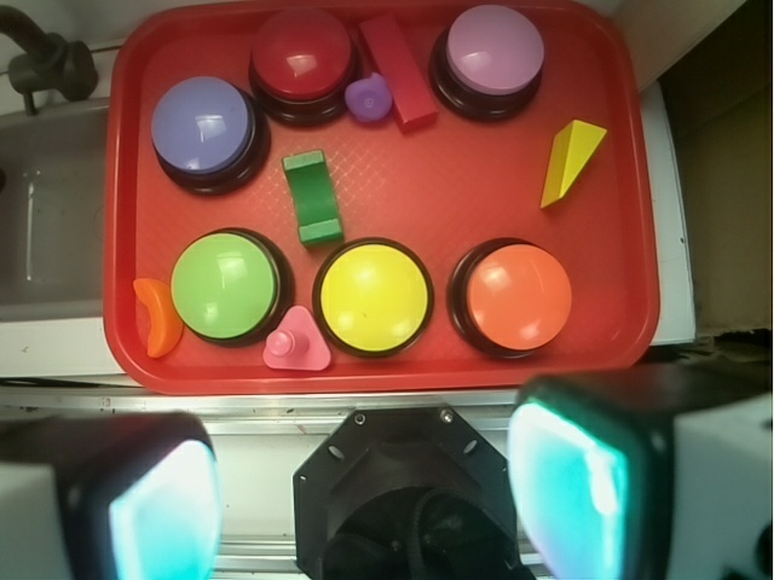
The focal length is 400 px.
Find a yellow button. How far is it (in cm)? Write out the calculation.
Pixel: (373, 296)
Edges: (326, 333), (419, 261)
Span in pixels = √((419 − 326)² + (333 − 261)²) = 118 px
True span ≈ 8.2 cm
Depth = focal length × true span ÷ span in pixels = 400 × 8.2 ÷ 118 = 27.8 cm
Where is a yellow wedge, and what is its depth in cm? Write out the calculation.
Pixel: (570, 161)
Edges: (543, 191), (588, 123)
Span in pixels = √((588 − 543)² + (191 − 123)²) = 82 px
True span ≈ 5.7 cm
Depth = focal length × true span ÷ span in pixels = 400 × 5.7 ÷ 82 = 27.8 cm
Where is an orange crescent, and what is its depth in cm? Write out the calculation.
Pixel: (157, 317)
Edges: (153, 280), (167, 353)
Span in pixels = √((167 − 153)² + (353 − 280)²) = 74 px
True span ≈ 5.7 cm
Depth = focal length × true span ÷ span in pixels = 400 × 5.7 ÷ 74 = 30.8 cm
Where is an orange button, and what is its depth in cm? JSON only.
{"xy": [518, 296], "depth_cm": 27.0}
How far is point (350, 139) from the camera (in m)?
0.308
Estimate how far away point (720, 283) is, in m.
0.288
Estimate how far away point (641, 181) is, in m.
0.292
